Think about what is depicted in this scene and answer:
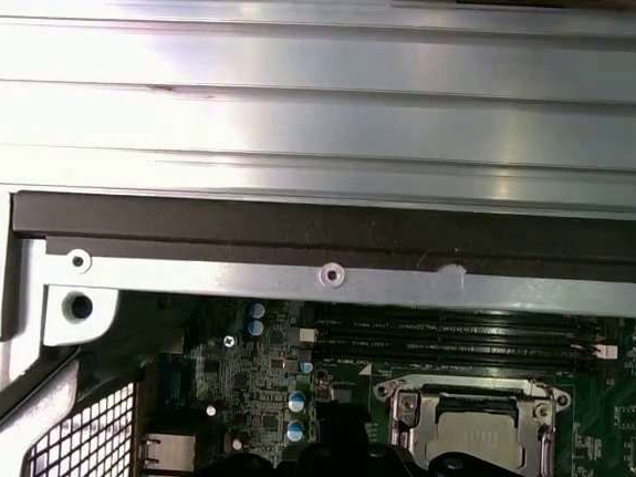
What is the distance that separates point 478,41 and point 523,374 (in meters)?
0.192

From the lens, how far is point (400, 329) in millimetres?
229

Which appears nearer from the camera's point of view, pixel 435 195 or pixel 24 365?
pixel 24 365

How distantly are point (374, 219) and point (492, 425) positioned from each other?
7.20 inches

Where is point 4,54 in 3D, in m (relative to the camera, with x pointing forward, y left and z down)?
(0.266, 0.191, -0.112)

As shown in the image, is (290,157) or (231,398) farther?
(290,157)

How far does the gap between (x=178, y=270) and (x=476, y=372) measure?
19.0 centimetres

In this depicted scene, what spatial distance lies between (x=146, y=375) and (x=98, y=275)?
0.136 meters

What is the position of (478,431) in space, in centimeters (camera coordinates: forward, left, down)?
(21.7, -8.1, 9.7)

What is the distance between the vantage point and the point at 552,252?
8.3 cm

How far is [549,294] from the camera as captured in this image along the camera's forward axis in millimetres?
83

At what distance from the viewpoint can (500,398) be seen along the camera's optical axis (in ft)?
0.723

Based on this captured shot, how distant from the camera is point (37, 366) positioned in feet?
0.292

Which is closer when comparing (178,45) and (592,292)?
(592,292)

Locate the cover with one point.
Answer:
(406, 407)

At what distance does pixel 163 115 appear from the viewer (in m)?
0.266

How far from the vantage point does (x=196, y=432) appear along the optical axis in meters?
0.204

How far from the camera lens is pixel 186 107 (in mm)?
266
